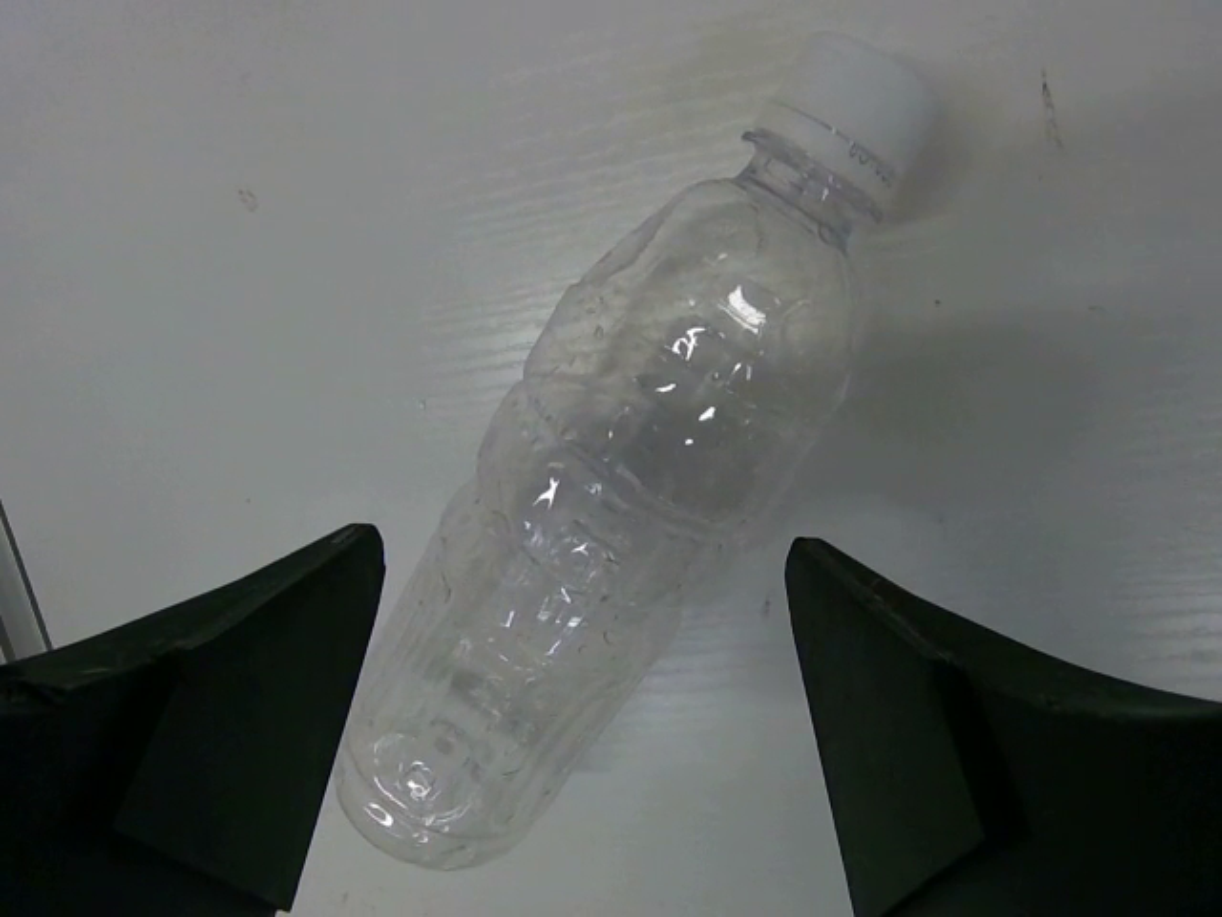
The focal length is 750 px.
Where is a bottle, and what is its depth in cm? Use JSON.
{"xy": [684, 377], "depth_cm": 14.9}
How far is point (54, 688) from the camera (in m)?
0.069
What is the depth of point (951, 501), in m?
0.185
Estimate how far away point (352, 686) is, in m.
0.137
